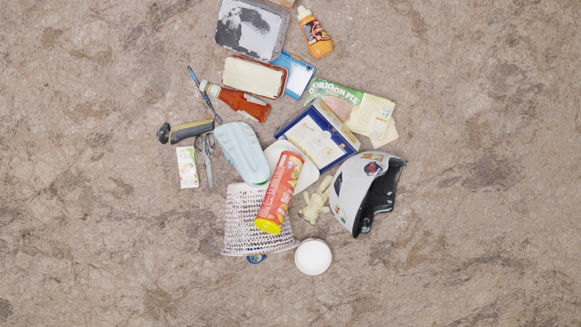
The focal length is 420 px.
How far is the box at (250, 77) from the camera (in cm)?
113.1
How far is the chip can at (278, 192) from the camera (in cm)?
108.4
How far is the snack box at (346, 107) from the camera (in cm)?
116.8
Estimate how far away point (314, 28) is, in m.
1.11
